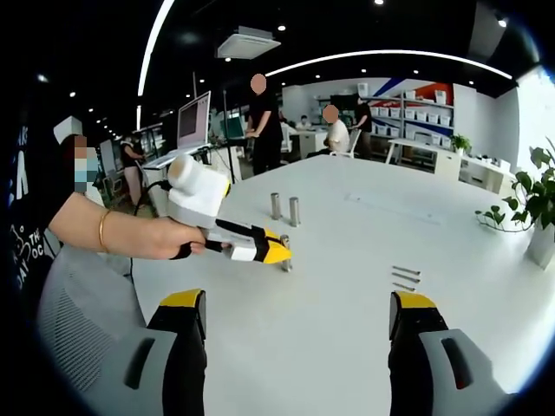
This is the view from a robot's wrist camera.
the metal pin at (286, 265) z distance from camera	0.29 m.
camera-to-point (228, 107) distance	1.80 m.
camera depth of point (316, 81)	4.84 m.
